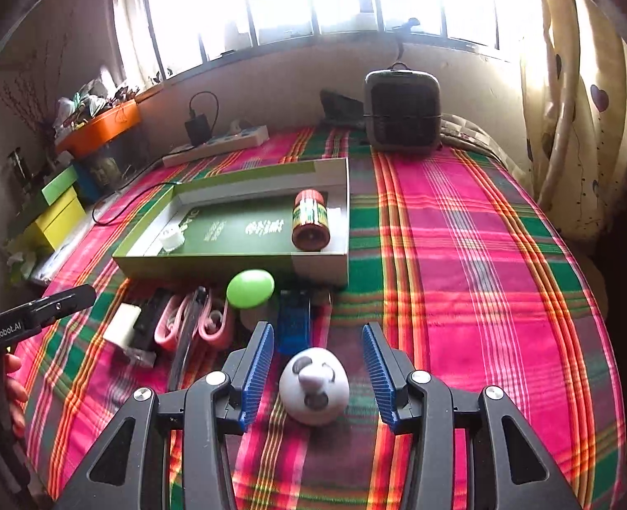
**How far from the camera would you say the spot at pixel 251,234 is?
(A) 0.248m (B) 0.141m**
A

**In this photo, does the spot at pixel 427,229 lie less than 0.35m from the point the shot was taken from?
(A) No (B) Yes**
B

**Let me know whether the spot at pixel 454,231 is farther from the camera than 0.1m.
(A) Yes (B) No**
A

